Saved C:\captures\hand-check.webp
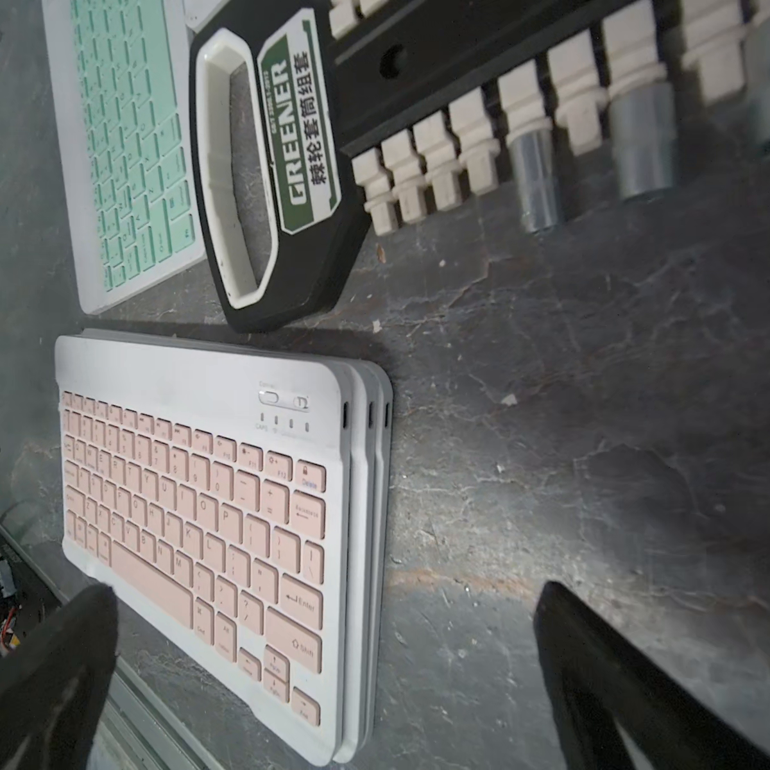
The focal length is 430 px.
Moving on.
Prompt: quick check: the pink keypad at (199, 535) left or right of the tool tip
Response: I'm going with left.

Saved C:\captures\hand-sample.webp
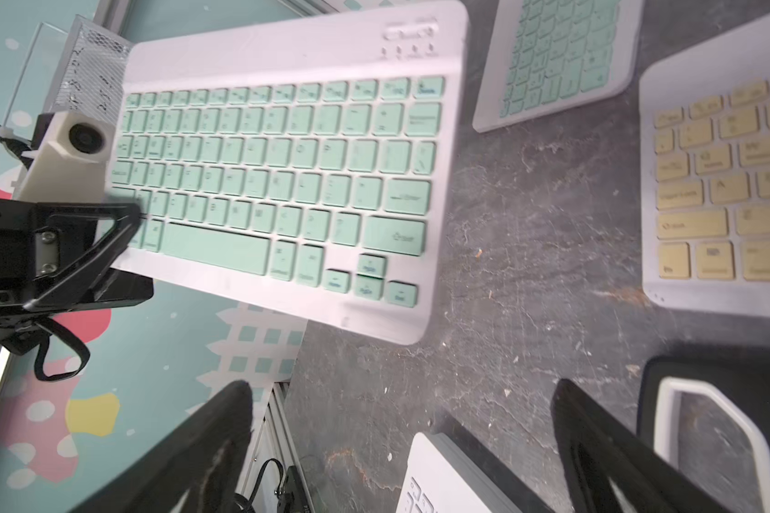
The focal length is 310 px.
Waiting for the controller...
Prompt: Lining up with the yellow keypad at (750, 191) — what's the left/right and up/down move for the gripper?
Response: Move 18.2 cm right and 3.3 cm up to align with the yellow keypad at (750, 191).

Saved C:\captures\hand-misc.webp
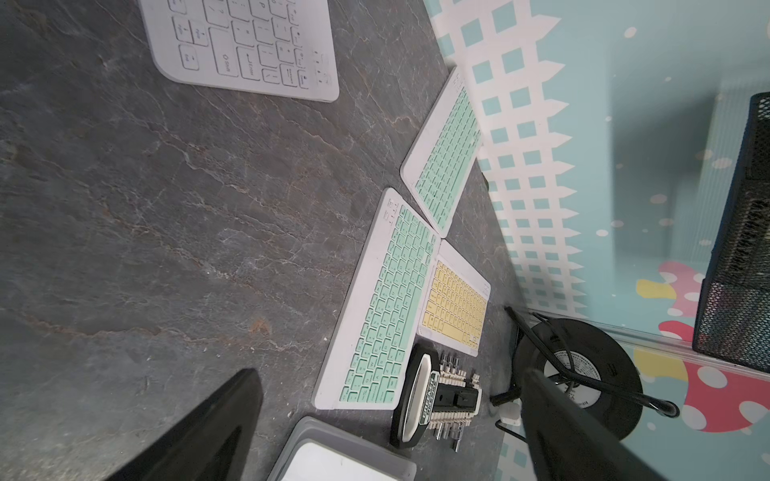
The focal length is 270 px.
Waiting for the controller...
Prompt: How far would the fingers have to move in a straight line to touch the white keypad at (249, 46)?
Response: My estimate: 24.9 cm.

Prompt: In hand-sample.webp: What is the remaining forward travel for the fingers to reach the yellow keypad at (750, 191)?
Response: Looks like 9.2 cm.

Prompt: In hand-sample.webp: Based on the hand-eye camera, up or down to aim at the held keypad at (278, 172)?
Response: Up, toward the held keypad at (278, 172).

